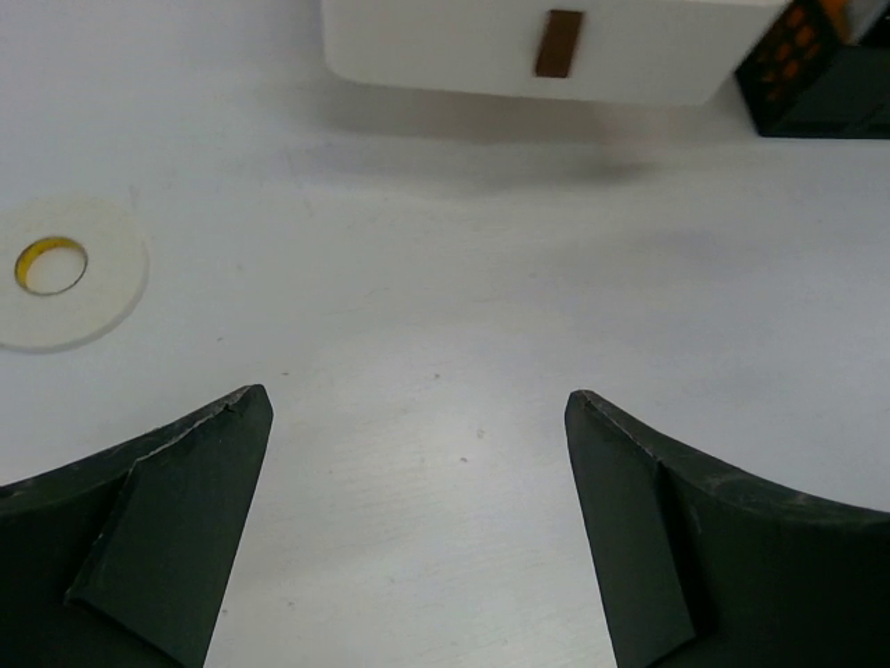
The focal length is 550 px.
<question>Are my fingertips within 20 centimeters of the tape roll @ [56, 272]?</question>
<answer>no</answer>
